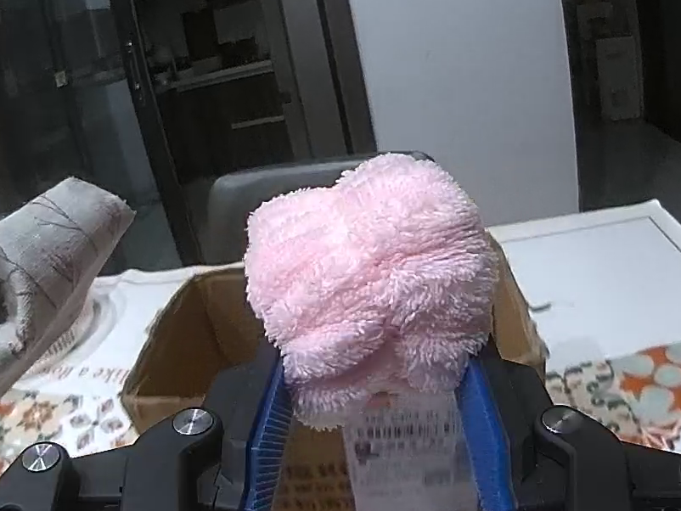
How wide is the fluffy pink plush roll at (373, 275), for grasping purposes? Round it.
about 5 cm
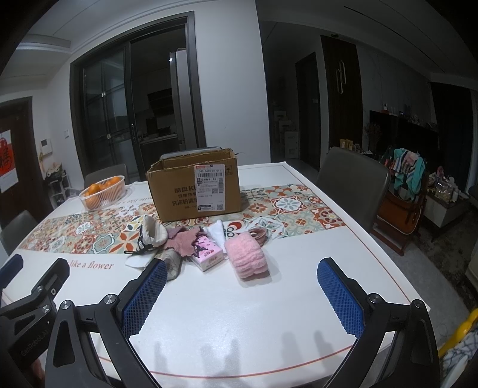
How wide is the pink cloth at (246, 255), for grasping purposes? Round it.
about 5 cm
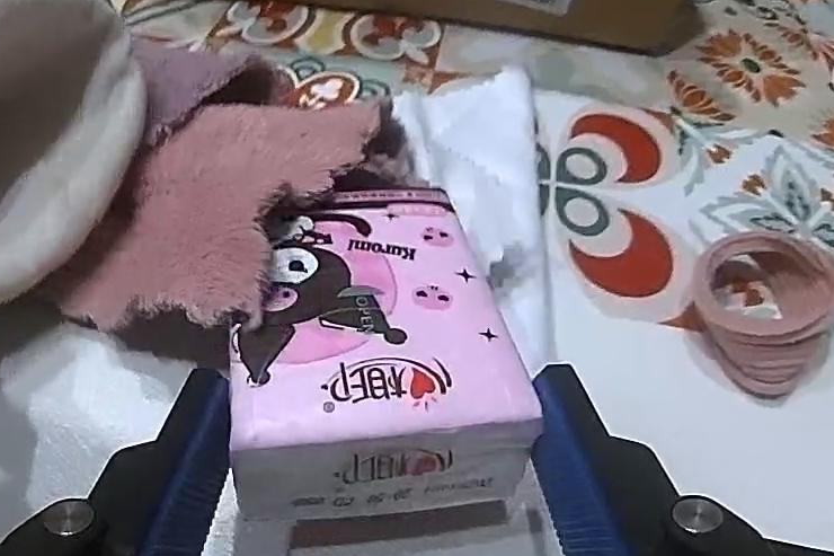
How wide is the pink tissue pack at (378, 380), for grasping purposes? Round it.
about 5 cm
